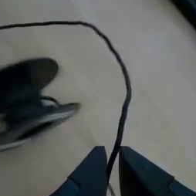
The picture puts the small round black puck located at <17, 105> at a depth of 0.153 metres.
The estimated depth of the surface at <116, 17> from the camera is 0.282 metres.
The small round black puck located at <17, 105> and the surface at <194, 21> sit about 0.263 metres from each other.
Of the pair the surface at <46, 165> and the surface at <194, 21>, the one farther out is the surface at <194, 21>.
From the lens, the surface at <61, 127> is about 0.205 metres away.
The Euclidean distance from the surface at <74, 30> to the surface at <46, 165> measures 0.135 metres.
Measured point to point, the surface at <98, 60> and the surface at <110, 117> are 0.059 metres apart.
